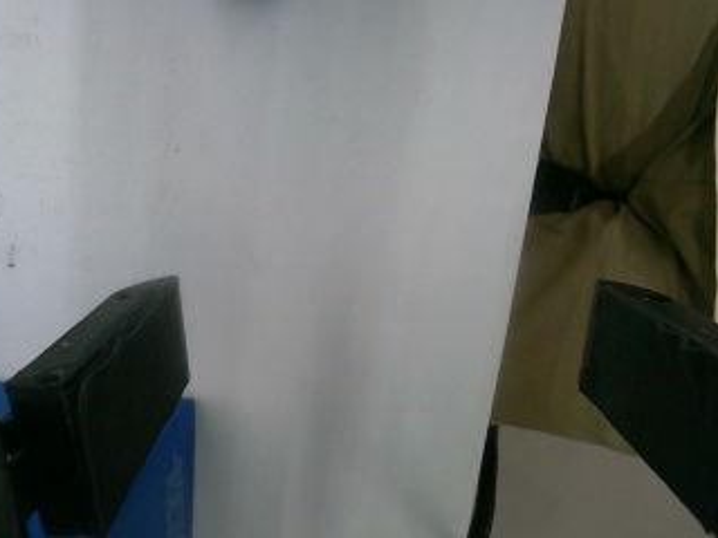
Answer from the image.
(1) Depth comparison between the point at (620, 505) and the point at (705, 505): which is farther?
Solution: point at (620, 505)
(2) Kindly provide the distance between the point at (611, 232) and the point at (265, 207). [cm]
Solution: 24.0
(3) Quick one: the point at (351, 294) or the point at (611, 232), which is farther out from the camera?
Solution: point at (611, 232)
(4) What's nearer the camera in this picture, the point at (557, 267) or the point at (265, 207)?
Solution: point at (265, 207)
